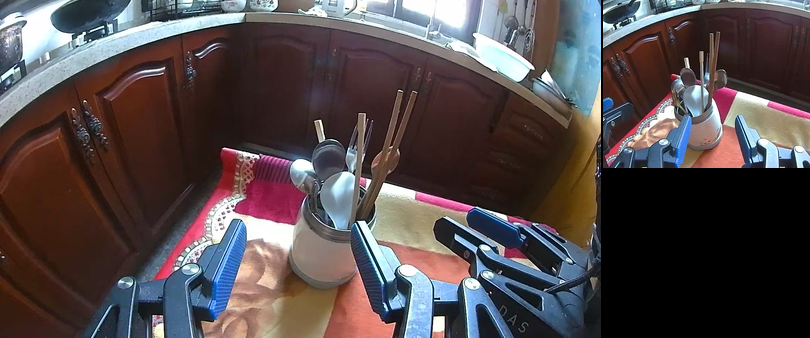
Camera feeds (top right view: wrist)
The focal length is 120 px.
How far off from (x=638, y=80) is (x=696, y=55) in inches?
23.27

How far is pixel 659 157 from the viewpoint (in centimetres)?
6.2

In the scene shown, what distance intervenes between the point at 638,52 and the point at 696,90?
0.610 meters

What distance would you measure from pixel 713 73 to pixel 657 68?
2.357 ft

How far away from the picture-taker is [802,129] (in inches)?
9.05

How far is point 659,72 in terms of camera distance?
2.795ft

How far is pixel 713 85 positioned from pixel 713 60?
47 mm

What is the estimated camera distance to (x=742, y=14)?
780mm

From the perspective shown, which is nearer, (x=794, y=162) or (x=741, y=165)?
(x=794, y=162)

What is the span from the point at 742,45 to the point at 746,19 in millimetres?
230

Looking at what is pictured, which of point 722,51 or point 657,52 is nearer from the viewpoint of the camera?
point 657,52

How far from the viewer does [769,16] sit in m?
0.671

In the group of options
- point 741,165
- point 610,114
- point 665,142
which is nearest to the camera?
point 665,142

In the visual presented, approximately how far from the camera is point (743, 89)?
113.8 cm

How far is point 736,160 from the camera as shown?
0.808 feet

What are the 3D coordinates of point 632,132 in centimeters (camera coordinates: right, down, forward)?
(-26.1, 16.6, 35.3)

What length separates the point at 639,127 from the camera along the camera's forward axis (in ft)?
1.195

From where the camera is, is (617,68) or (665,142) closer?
(665,142)

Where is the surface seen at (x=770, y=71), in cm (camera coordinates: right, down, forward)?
(52.5, -10.7, 91.5)

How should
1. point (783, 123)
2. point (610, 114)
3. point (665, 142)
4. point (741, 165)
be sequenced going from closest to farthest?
point (665, 142)
point (610, 114)
point (741, 165)
point (783, 123)

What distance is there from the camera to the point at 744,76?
112.3 cm

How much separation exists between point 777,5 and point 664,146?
88.7cm

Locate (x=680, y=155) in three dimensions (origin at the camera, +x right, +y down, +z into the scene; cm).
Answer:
(-1.8, 4.8, 7.3)
